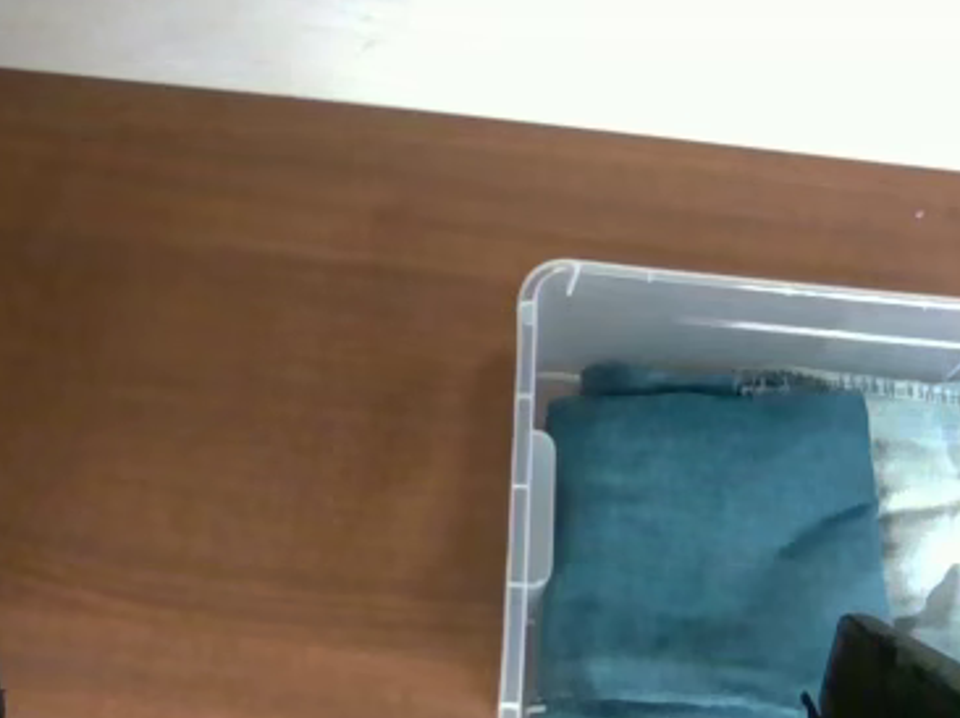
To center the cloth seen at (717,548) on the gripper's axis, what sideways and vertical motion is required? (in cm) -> Right by 16.6 cm; down by 23.1 cm.
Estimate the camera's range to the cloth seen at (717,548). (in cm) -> About 47.9 cm.
